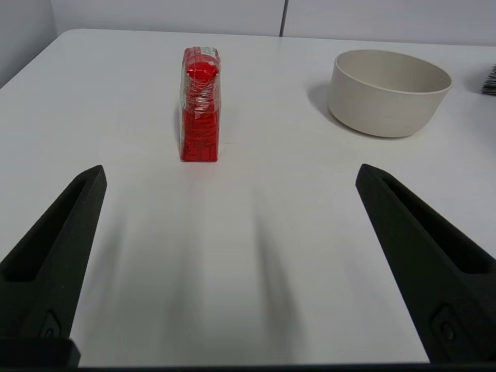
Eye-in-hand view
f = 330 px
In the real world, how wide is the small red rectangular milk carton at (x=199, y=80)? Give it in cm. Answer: 3.2 cm.
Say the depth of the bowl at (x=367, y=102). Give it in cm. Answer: 32.2 cm.
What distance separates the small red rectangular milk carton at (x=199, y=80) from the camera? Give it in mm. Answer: 253 mm.
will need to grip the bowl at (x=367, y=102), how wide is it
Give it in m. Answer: 0.103 m.
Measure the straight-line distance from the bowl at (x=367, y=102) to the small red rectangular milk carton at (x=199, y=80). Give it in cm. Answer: 17.5 cm.
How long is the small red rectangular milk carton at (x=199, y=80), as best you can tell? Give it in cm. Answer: 9.5 cm.
